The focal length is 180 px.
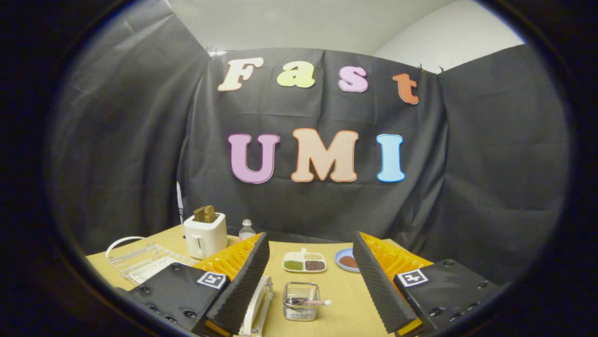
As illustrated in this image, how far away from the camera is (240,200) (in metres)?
0.983

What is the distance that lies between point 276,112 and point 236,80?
43.5 cm

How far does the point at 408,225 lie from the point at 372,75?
1.152m

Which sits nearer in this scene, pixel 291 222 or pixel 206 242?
pixel 206 242

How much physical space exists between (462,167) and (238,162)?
4.464 feet

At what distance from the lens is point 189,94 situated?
0.949 m

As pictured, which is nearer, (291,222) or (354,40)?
(291,222)

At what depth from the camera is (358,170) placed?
0.943 m

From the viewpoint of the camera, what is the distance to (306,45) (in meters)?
2.057

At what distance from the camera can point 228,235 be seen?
0.803 m

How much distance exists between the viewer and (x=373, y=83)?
39.12 inches

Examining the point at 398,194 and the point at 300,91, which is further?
the point at 300,91

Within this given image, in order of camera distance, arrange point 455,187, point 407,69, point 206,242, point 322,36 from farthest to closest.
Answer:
point 322,36 > point 407,69 > point 455,187 > point 206,242

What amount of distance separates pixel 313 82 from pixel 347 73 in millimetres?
258

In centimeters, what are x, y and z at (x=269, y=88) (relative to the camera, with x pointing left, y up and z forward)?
(20.1, 58.4, 102.3)

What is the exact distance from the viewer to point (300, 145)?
98.4cm

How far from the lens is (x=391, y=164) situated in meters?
0.920

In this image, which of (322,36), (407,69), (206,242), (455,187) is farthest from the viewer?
(322,36)

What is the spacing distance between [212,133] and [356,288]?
3.752ft

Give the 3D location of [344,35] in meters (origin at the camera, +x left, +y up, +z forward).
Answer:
(-0.636, 2.340, 1.894)

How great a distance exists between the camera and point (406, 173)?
90.6 centimetres

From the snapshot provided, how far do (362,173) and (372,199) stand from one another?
0.176 metres

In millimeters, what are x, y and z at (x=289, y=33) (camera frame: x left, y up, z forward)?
(195, 2155, 1764)
